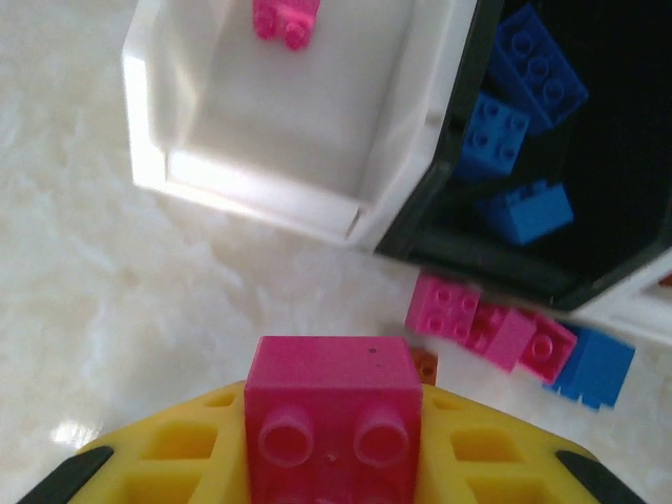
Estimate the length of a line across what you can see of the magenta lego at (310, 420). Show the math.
Actual span ≈ 3.0 cm
Edge pixels: (246, 420), (420, 420)
Span in pixels = 420 - 246 = 174 px
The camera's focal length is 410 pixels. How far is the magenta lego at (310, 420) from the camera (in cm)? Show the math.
Depth = focal length · actual span / span in pixels = 410 · 3.0 / 174 = 7.1 cm
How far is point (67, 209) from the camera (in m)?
0.215
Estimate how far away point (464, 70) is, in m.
0.165
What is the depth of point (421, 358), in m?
0.229
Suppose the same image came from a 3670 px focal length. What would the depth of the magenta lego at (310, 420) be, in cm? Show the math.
Depth = focal length · actual span / span in pixels = 3670 · 3.0 / 174 = 63.3 cm
